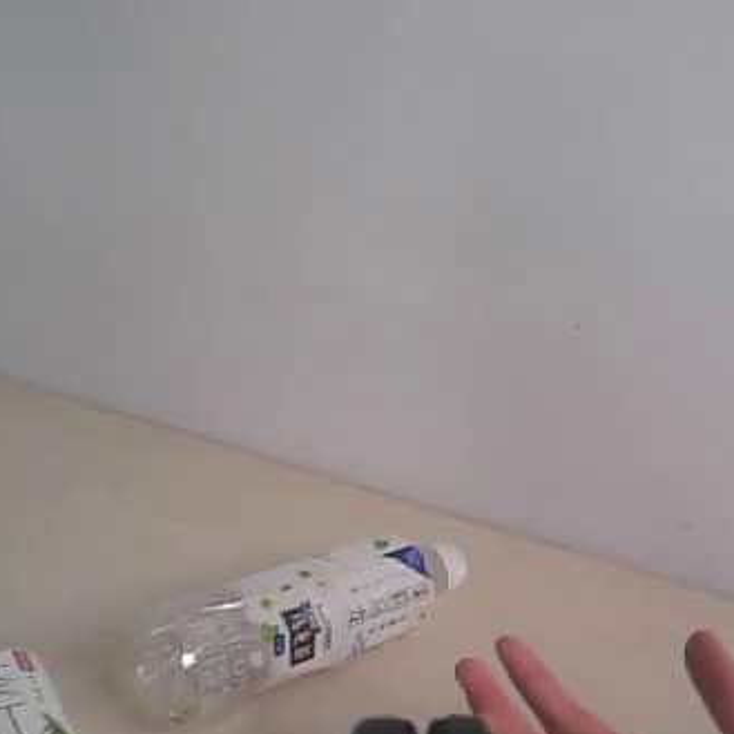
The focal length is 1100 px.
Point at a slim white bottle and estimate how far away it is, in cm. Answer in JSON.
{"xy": [291, 623], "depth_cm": 58.4}
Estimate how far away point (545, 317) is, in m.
0.705
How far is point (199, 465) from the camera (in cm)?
84.2
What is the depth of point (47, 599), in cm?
67.4
